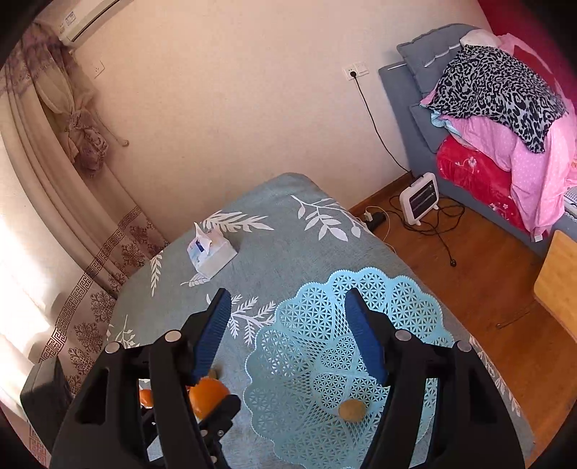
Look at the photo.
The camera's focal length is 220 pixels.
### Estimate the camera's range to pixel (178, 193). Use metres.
1.169

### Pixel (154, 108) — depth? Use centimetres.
89.7

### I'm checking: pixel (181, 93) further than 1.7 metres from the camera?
no

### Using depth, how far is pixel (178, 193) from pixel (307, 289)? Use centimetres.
115.8

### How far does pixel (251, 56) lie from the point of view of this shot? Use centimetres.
89.3

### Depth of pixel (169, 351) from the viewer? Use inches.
2.6

